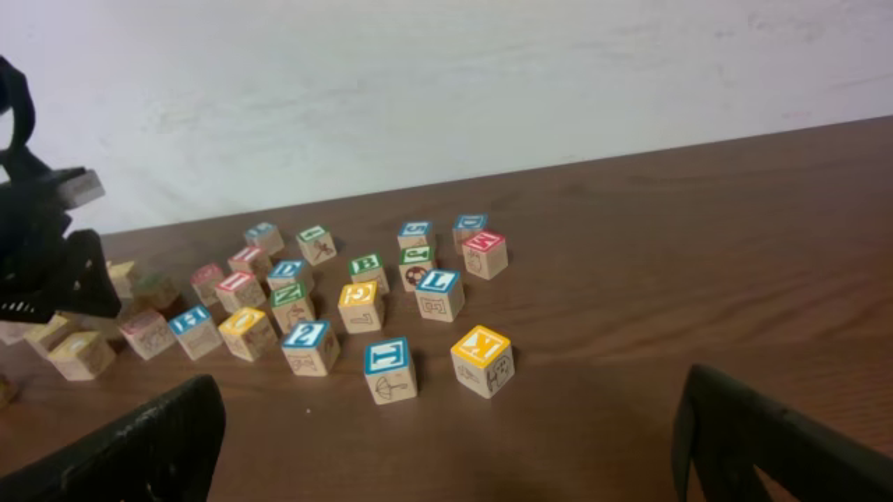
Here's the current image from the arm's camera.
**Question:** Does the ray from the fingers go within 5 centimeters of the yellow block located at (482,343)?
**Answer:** No

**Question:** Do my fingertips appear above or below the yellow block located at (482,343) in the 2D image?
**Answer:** Below

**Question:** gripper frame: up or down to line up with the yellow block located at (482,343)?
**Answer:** down

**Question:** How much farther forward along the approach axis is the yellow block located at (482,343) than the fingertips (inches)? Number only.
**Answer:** 6.9

